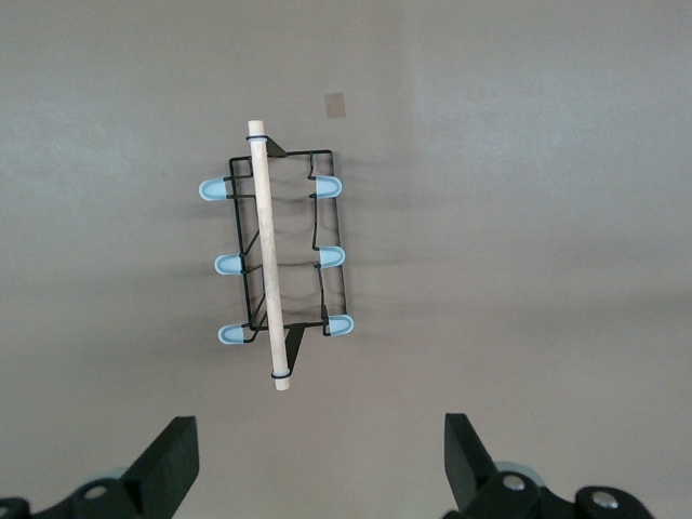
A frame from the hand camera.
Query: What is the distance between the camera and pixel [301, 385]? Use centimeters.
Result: ~58.6 centimeters
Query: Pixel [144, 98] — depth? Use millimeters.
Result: ~519 millimeters
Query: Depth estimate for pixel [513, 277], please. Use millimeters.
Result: ~569 millimeters
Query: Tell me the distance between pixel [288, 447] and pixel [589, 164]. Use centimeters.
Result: ~56.7 centimeters
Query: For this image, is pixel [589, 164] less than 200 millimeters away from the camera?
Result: Nope
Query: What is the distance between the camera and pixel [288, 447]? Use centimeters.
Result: ~60.2 centimeters
